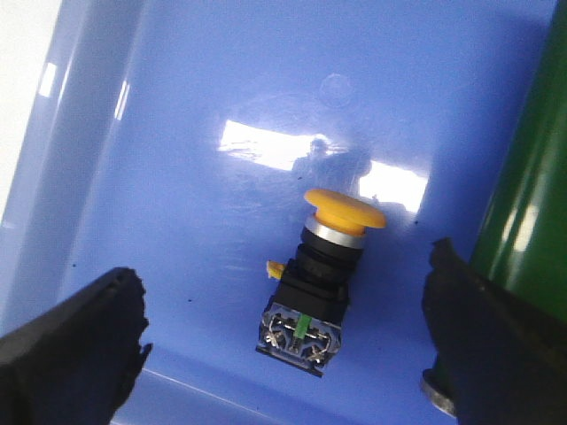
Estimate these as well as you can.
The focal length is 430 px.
> Which lies at a shorter distance from the camera: the surface at 343,370 or the surface at 552,337?
surface at 552,337
> What's farther from the viewpoint: the surface at 525,204 or the surface at 81,353?
surface at 525,204
> Along the viewing direction, how far away is the surface at 530,380, in millimeters?
71
> The surface at 530,380 and the surface at 552,337: distance, in millimeters?
8
> Based on this photo, what's the distance between the surface at 525,204 and the surface at 343,370, in millimeters?
125
> From where this photo was taken, how far away is the surface at 384,84, in millimeters?
216
> Is the surface at 129,158 less than 370 millimetres away from where the picture was taken? (Y/N)
Y
